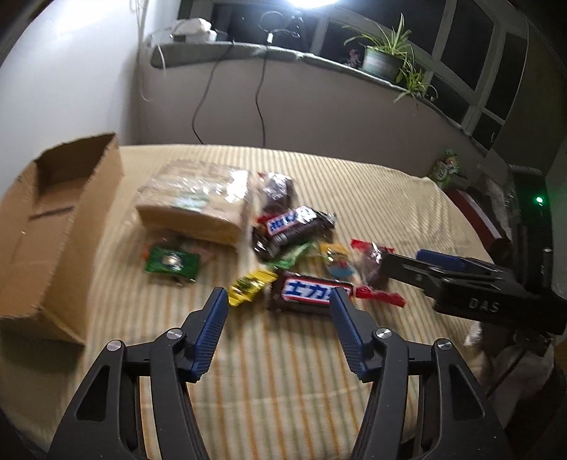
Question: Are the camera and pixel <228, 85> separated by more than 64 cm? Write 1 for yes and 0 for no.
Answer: 0

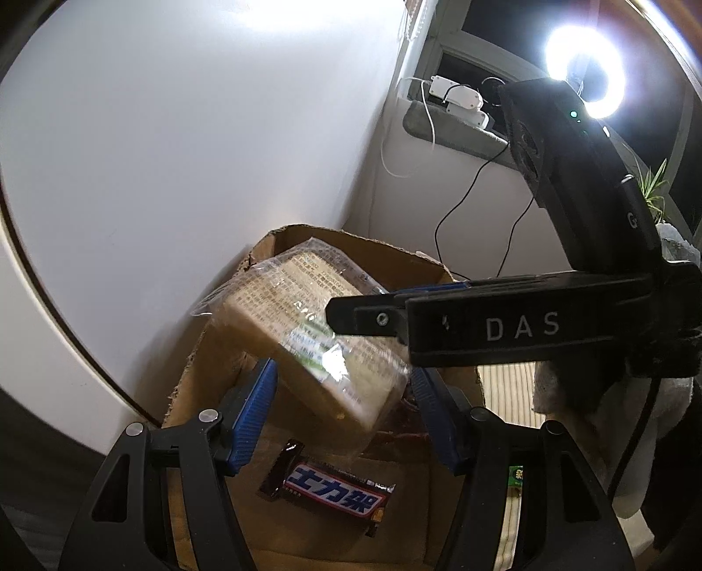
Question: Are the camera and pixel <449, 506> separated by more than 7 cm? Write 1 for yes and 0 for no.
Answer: 1

